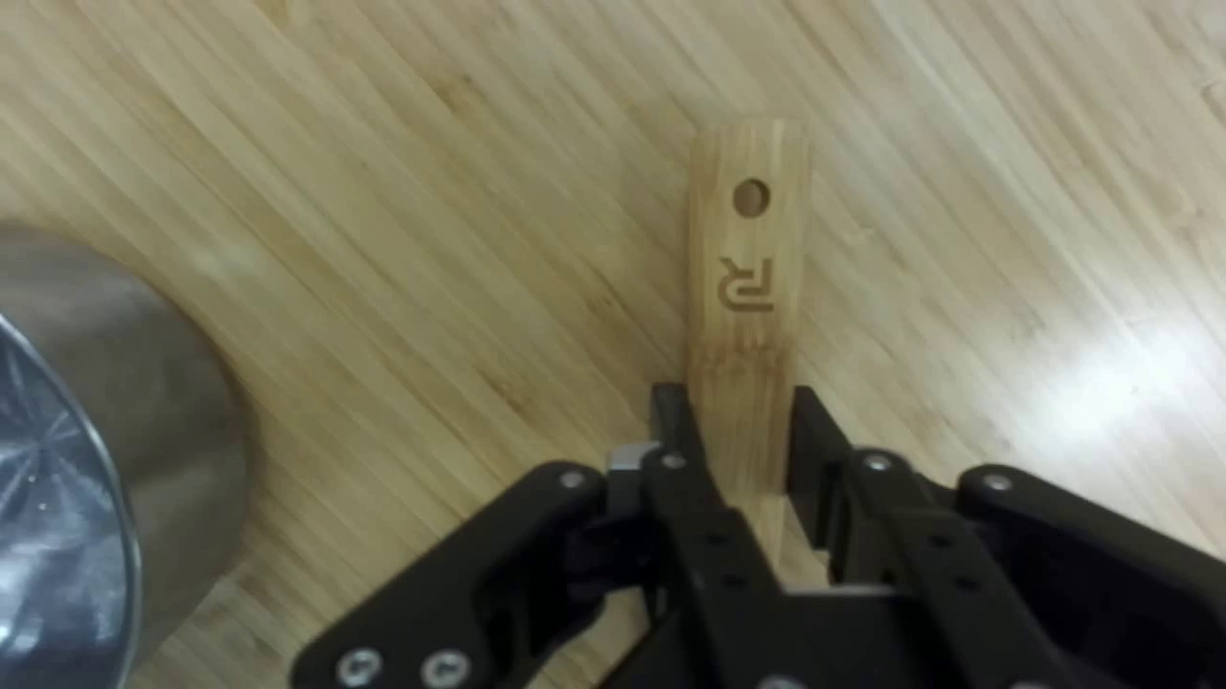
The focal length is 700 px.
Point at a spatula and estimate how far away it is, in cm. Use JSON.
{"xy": [748, 329], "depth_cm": 14.8}
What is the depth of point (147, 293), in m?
0.158
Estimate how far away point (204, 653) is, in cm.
18.9
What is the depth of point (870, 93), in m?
0.159
